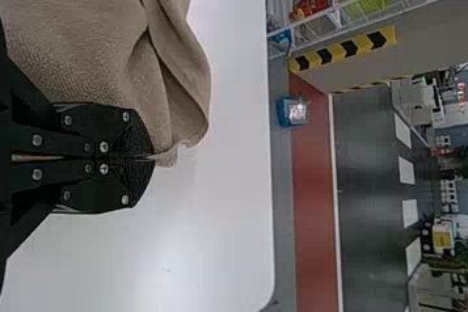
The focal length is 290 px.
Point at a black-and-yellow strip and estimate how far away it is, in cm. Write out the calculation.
Location: (366, 42)
Edges: (288, 66), (395, 34)
Apparent span = √((395 - 288)² + (66 - 34)²) = 112 px
Physical span ≈ 80.9 cm
Depth = focal length · physical span / apparent span = 290 · 80.9 / 112 = 209.5 cm
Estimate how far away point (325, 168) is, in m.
2.826
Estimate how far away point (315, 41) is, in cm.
170.7
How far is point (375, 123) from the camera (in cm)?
465.6
